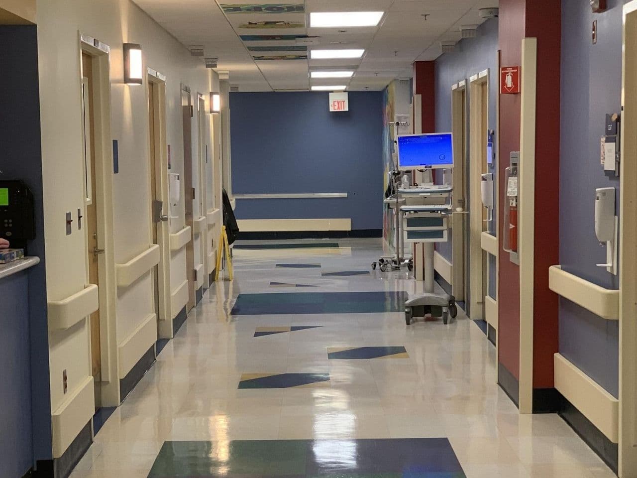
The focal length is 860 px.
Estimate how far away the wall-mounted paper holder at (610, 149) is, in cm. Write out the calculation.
Edge pixels: (611, 113), (610, 178)
Physical span ~ 30.9 cm
Apparent span = sqrt((611 - 610)**2 + (178 - 113)**2) = 65 px
Distance = focal length * physical span / apparent span = 860 * 30.9 / 65 = 408.8 cm
